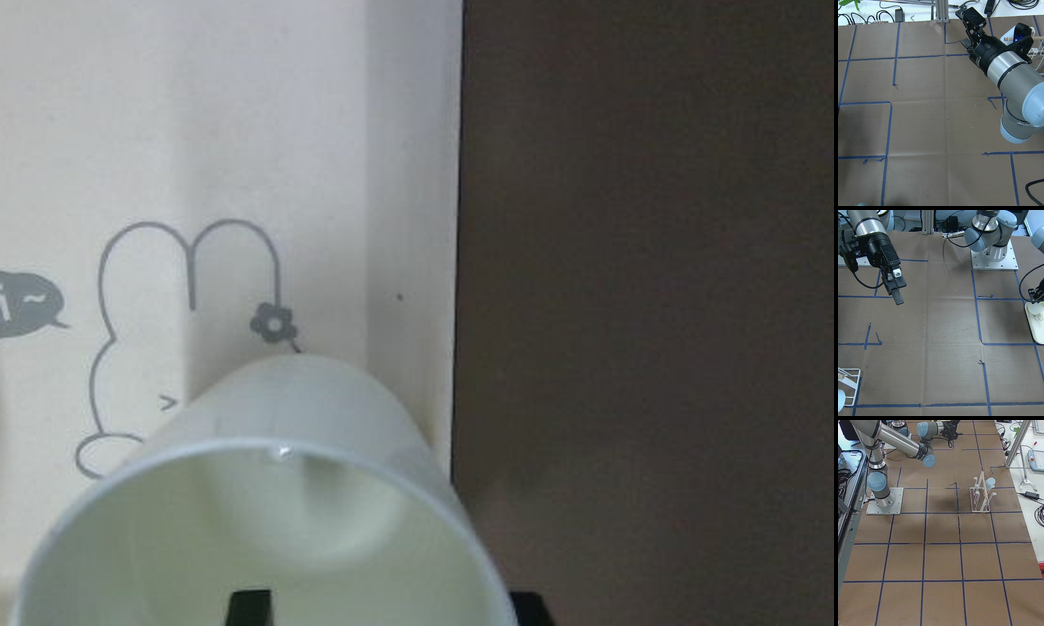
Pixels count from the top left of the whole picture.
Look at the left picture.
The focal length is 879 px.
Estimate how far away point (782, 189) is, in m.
0.194
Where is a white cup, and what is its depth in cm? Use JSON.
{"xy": [287, 496], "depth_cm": 21.5}
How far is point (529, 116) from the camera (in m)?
0.192
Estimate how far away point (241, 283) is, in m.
0.202
